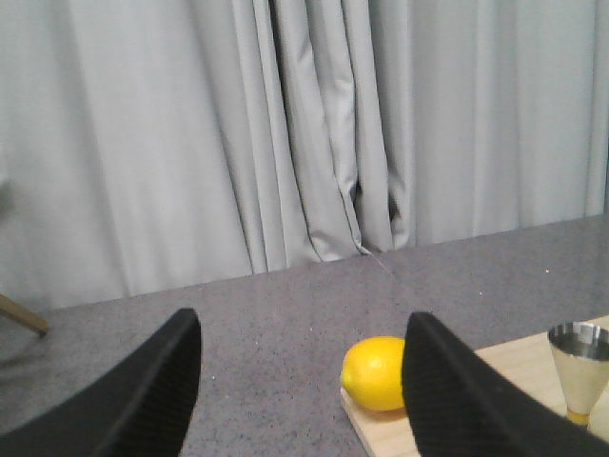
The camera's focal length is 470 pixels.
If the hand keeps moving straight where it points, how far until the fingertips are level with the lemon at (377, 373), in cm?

Looks like 23.5 cm.

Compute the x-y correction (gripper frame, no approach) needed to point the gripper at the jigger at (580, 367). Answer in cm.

Move 18.7 cm right and 13.9 cm down.

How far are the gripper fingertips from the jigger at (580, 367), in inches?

The jigger at (580, 367) is 11.1 in away.

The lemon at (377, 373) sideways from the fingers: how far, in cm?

That's 6.6 cm right.

